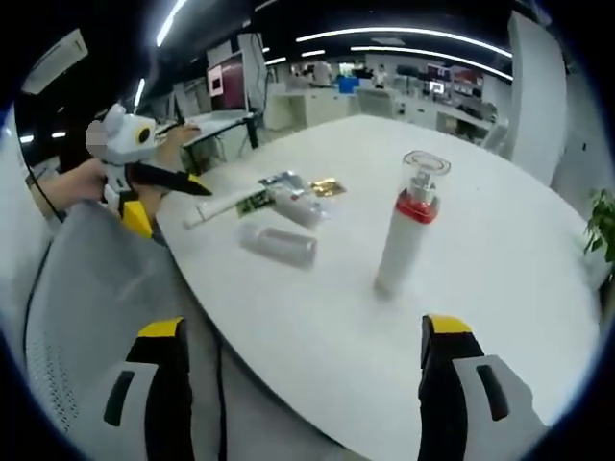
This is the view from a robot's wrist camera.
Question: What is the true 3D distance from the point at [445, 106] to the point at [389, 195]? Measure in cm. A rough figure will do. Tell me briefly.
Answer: roughly 305 centimeters

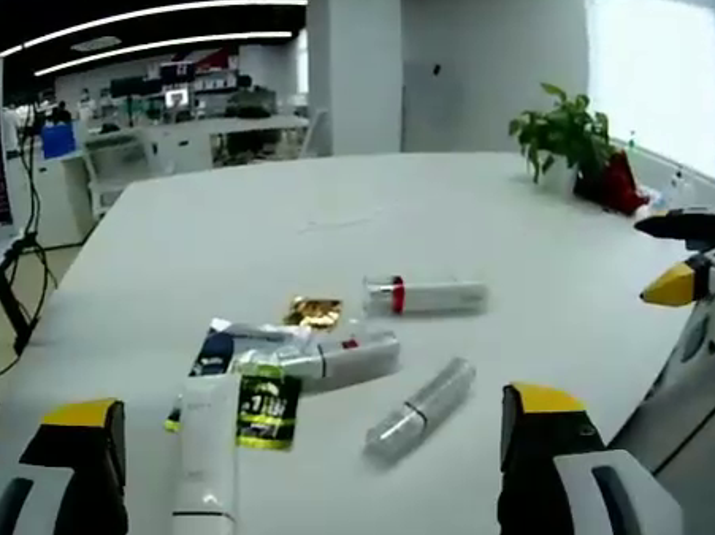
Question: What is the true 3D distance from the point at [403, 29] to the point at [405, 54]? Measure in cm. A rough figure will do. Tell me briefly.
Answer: roughly 34 centimeters

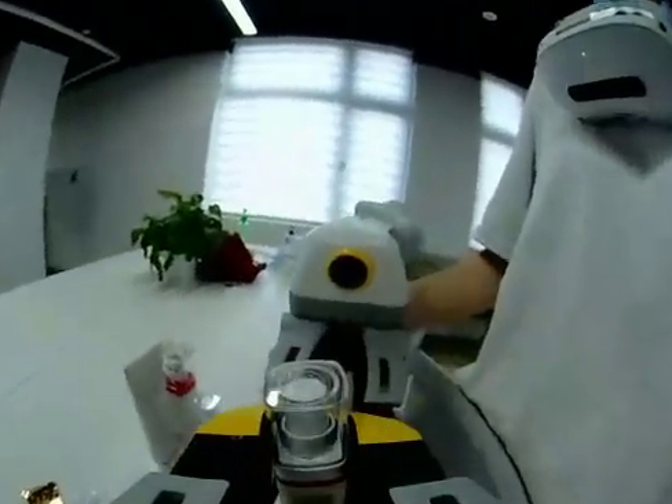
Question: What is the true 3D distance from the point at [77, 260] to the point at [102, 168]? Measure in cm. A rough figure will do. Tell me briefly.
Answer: roughly 109 centimeters

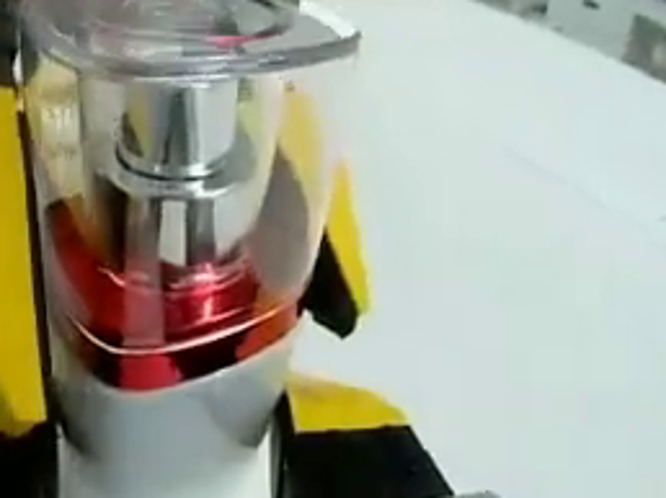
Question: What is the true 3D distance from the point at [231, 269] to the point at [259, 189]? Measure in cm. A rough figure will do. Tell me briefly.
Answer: roughly 1 centimeter

